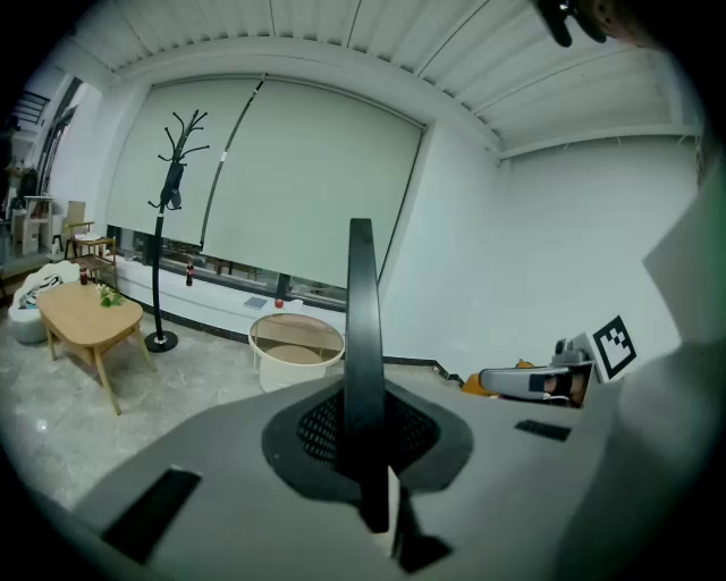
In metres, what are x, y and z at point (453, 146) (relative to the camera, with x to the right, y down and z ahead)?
(0.909, -1.444, 1.296)

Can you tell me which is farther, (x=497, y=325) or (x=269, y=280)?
(x=269, y=280)

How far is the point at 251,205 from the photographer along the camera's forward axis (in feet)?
4.038

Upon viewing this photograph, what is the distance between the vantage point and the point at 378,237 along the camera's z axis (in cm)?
157.6

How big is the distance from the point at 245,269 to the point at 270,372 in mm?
1365

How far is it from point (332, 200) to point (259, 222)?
0.670 m

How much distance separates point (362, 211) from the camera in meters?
1.479

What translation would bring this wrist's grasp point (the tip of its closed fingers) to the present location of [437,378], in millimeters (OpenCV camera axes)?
(845, 946, 1627)

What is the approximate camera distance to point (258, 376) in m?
1.086

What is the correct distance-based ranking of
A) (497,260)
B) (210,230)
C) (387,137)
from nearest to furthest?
(210,230) < (387,137) < (497,260)

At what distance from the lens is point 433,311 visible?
1.692m

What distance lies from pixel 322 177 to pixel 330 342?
137.9cm

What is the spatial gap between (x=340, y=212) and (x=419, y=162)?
931mm

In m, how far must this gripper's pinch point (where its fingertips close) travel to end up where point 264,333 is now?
1.230

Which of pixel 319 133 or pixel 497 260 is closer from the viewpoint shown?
pixel 319 133

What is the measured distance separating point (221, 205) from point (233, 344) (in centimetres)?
123.0

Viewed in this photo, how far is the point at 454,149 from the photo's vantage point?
51.34 inches

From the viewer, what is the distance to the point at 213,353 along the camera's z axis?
1085 millimetres

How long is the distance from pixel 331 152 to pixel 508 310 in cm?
216.8

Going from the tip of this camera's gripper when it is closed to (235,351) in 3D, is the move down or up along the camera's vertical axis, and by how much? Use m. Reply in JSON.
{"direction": "down", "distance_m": 0.460}

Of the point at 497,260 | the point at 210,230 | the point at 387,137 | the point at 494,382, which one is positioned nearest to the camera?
the point at 494,382

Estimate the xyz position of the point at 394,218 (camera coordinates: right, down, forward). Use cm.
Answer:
(30.7, -69.9, 156.3)

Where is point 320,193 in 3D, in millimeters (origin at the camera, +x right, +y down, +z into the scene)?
(-363, -847, 1349)

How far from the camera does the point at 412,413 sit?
0.067 m

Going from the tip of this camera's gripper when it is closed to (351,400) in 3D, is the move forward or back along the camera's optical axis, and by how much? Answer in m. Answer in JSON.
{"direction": "back", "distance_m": 0.040}

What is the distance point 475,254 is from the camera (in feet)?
5.390

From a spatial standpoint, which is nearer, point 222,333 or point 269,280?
point 222,333
